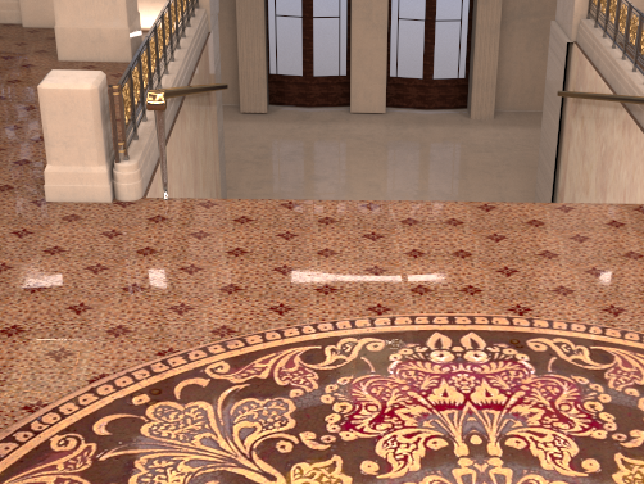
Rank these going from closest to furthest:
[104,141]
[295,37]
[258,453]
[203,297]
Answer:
1. [258,453]
2. [203,297]
3. [104,141]
4. [295,37]

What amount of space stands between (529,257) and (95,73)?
3.22 metres

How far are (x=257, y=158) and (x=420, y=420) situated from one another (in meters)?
12.8

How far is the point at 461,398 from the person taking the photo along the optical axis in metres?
5.66

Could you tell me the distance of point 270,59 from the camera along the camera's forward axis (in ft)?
66.3

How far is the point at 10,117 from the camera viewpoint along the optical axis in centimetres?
983

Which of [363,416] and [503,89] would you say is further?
[503,89]

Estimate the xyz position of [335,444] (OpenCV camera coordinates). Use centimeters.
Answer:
(6, 95, 529)

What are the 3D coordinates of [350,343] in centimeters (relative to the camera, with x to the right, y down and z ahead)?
(16, 56, 621)

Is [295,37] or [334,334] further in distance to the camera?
[295,37]

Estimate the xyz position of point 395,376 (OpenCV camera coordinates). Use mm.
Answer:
(384, 703, 5872)

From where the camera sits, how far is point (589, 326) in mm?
6390

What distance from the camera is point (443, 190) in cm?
1681

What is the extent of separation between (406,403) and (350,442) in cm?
45

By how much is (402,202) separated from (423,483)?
135 inches

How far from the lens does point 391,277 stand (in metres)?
6.97

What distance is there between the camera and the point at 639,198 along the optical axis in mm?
9741

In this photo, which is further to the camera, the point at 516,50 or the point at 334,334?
the point at 516,50

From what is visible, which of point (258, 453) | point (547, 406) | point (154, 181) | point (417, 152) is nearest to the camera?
point (258, 453)

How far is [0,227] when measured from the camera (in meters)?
7.67

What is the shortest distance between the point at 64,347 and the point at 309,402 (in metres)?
1.42

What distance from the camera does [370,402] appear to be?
5.64 m

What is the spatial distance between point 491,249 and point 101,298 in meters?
2.49
